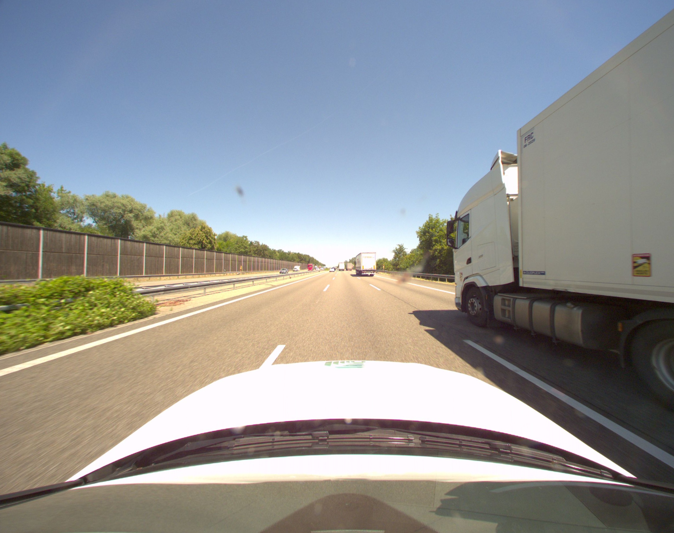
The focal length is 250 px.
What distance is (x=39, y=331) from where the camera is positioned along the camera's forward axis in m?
5.32

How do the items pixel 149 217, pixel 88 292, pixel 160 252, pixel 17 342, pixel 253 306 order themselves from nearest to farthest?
1. pixel 17 342
2. pixel 88 292
3. pixel 253 306
4. pixel 160 252
5. pixel 149 217

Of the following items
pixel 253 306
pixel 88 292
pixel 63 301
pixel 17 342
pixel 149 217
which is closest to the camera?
pixel 17 342

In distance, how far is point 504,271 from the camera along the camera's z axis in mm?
5195

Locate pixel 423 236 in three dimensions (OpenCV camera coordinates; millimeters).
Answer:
(12088, -4159, 37175)

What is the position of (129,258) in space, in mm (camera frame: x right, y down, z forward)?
(-27837, -846, 33057)

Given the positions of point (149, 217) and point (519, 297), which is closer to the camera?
point (519, 297)

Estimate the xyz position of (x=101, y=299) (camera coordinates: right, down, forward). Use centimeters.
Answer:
(-690, 98, 725)

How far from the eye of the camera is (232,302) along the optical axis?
36.6ft

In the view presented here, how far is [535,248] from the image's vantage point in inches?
171

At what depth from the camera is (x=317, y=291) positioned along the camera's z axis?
16368 mm

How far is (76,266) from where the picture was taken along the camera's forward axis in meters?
26.5

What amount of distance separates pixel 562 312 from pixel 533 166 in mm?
2451

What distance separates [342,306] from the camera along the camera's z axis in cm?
966

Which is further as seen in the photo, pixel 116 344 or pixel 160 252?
pixel 160 252

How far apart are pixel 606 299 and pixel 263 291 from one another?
15.6 meters

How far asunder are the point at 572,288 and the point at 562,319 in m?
0.58

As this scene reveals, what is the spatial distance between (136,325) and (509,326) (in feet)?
30.1

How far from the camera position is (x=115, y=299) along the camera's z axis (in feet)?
24.5

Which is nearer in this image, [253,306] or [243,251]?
[253,306]

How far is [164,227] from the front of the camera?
5509 cm

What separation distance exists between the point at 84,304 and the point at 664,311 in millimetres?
11593

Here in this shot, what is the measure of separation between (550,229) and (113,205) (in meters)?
77.0
